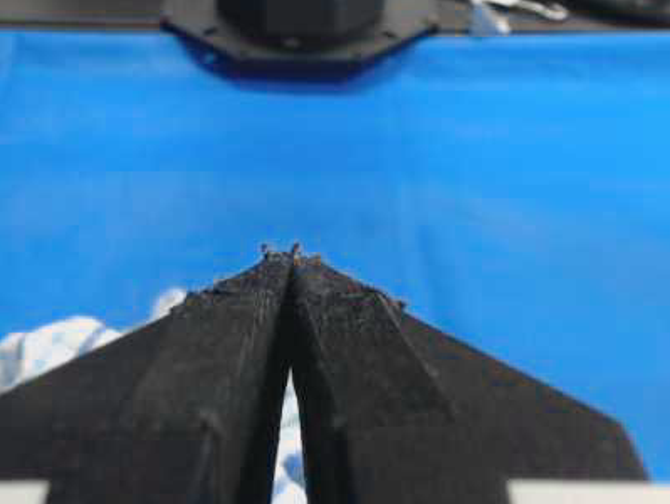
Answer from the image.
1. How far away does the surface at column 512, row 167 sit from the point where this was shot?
672mm
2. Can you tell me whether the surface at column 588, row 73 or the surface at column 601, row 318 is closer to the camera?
the surface at column 601, row 318
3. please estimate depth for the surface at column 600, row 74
770mm
